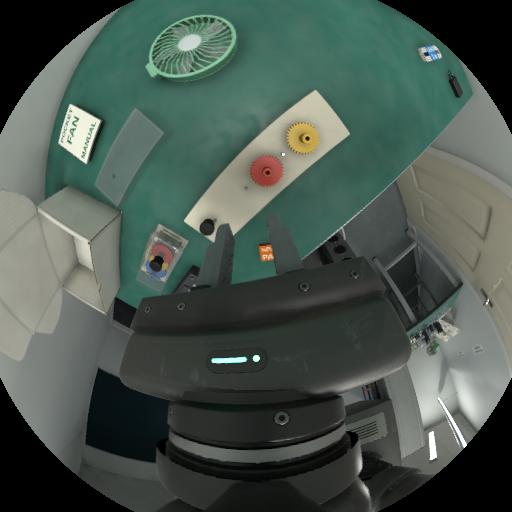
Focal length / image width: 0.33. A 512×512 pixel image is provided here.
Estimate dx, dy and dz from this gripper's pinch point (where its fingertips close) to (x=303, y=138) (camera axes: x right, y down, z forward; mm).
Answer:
(58, -103, 0)

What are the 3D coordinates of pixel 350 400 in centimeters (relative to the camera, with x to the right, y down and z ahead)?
(214.2, 327.6, 245.5)

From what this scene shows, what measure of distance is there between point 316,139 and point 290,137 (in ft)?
0.106

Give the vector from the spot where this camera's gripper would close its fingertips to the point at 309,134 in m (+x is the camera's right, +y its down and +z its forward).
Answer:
(0.064, -0.107, -0.003)

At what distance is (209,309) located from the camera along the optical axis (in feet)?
0.202

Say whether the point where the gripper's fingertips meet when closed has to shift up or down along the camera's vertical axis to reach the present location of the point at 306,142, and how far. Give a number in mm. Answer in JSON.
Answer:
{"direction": "up", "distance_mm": 100}

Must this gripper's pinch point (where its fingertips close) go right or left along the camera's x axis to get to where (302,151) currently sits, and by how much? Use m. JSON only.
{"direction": "right", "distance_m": 0.061}

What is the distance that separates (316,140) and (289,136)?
0.034 meters

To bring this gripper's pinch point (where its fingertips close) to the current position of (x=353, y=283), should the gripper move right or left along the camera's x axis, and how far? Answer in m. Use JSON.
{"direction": "right", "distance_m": 0.041}

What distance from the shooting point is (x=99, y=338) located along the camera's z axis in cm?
139.5

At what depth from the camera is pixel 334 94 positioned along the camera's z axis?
132 millimetres

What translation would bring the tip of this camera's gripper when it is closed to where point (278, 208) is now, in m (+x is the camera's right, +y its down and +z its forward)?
(0.039, -0.044, 0.091)

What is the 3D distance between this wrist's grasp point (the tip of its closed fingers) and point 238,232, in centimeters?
11.7

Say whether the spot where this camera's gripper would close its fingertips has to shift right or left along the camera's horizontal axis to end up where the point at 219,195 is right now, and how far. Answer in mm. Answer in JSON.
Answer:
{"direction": "left", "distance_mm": 43}

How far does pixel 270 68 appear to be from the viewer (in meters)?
0.114

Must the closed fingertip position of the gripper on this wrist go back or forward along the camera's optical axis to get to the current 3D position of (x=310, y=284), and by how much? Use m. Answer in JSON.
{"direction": "back", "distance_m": 0.091}

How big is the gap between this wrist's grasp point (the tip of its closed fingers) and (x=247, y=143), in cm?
11.9

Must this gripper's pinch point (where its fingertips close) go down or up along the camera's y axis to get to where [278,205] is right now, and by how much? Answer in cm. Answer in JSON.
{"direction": "up", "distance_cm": 4.8}

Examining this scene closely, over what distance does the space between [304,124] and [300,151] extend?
35 millimetres

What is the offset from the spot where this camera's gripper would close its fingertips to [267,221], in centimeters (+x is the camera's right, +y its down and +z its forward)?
(1.5, -0.2, -2.0)
